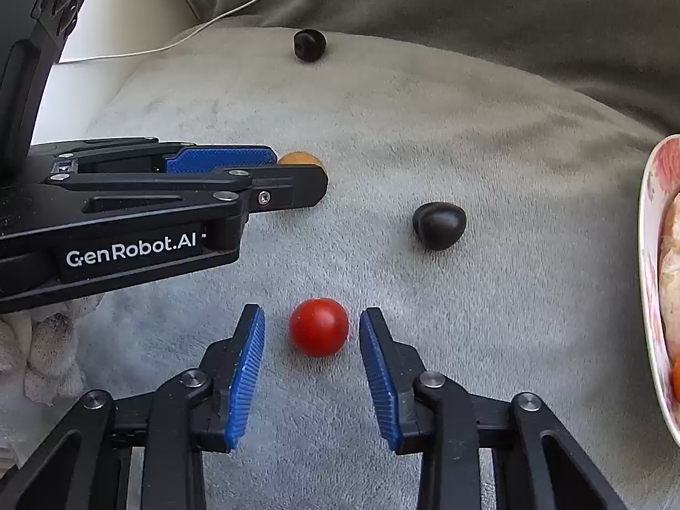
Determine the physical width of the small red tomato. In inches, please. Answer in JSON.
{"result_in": 0.9}
